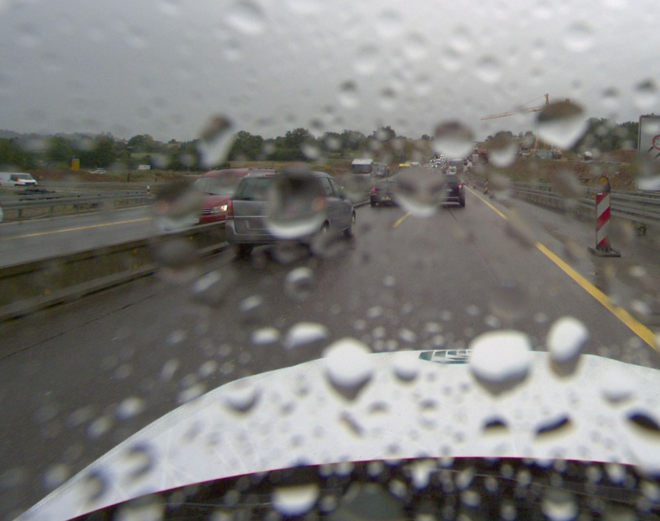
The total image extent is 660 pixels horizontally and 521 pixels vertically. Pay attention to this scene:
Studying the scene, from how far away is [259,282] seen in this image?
8.50m

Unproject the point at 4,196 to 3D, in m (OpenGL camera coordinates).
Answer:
(-8.88, 1.98, -15.97)

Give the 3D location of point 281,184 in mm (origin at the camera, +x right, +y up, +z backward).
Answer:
(-764, 1273, -8318)

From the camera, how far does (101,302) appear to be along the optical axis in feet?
23.8

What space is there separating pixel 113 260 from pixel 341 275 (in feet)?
10.4

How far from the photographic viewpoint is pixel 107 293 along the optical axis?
25.3 feet

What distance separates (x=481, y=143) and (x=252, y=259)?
112 feet

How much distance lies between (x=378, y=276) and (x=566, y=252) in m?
3.98

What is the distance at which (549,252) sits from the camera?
8500 mm

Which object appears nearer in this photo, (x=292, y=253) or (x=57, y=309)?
(x=57, y=309)

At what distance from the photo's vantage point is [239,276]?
27.5 ft

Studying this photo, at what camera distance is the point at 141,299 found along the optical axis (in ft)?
30.5

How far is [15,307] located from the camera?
6.25 metres

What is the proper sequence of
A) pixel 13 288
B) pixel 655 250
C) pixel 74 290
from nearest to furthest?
pixel 13 288, pixel 74 290, pixel 655 250

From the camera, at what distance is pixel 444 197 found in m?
21.1

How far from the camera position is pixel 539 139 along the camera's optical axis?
8.33m

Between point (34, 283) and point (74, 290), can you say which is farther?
point (74, 290)

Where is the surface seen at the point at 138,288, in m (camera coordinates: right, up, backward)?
(-2.65, -0.32, -7.96)

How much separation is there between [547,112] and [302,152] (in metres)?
4.78

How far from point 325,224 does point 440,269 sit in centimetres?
221

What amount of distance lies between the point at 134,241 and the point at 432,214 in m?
15.6

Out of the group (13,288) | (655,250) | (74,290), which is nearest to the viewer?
(13,288)

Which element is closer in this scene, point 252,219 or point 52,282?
point 52,282
